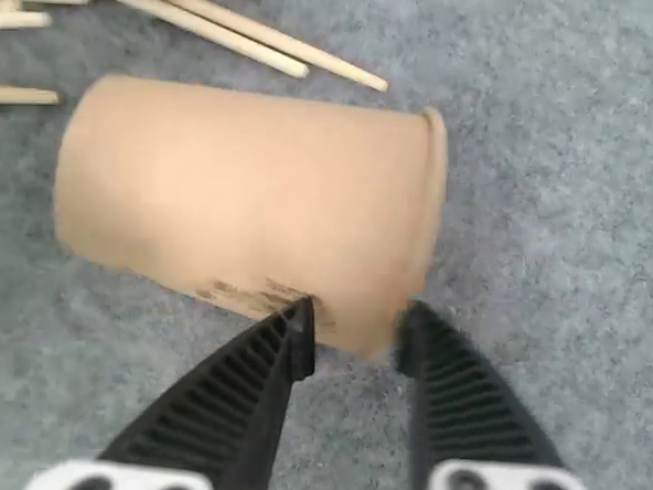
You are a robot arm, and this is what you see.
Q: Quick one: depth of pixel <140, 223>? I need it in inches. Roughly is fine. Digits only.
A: 6
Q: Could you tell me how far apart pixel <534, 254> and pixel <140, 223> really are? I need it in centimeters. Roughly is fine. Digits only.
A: 15
